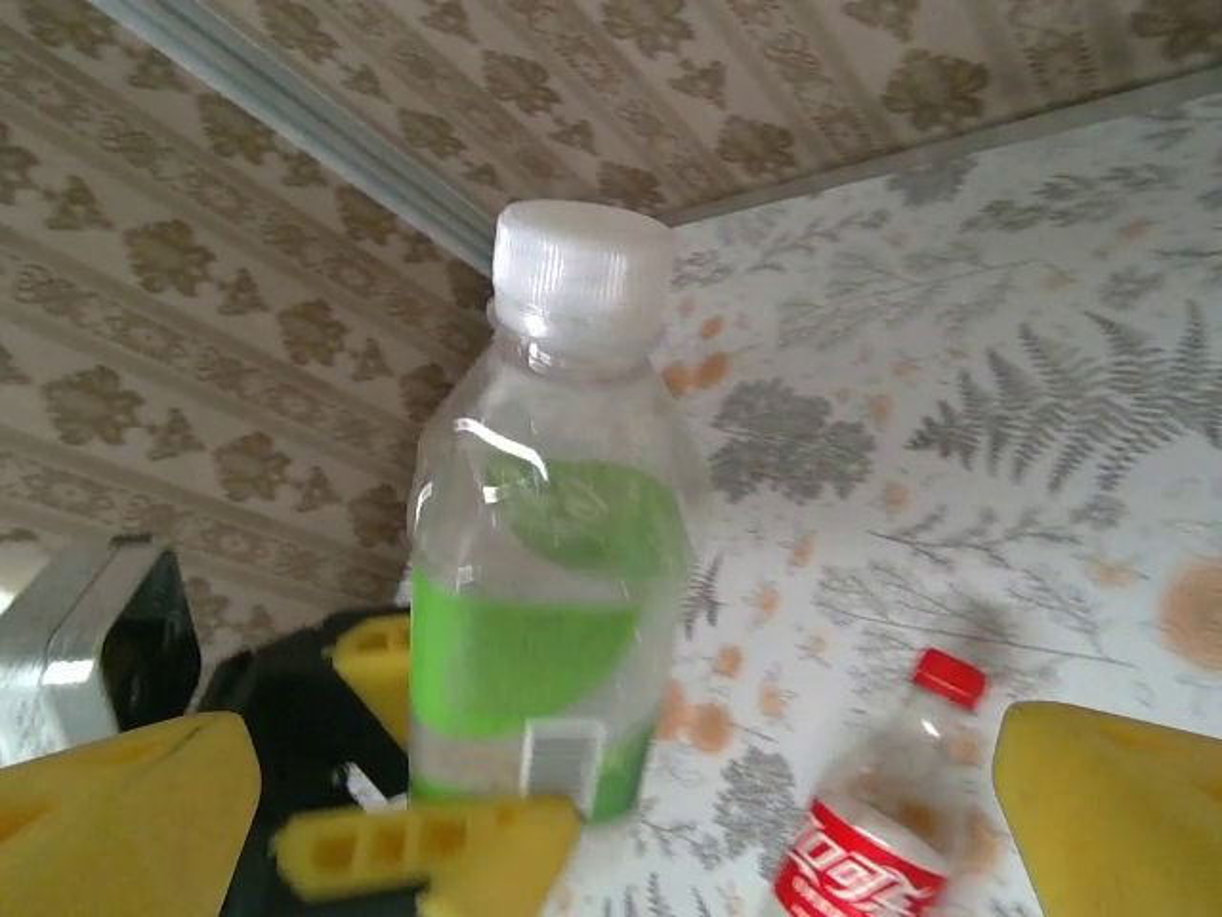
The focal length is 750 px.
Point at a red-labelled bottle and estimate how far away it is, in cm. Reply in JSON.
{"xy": [871, 854], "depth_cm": 29.5}
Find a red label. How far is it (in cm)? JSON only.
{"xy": [837, 874], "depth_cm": 29.9}
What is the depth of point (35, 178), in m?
0.572
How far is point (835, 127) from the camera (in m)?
0.534
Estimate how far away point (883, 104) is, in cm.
50.0
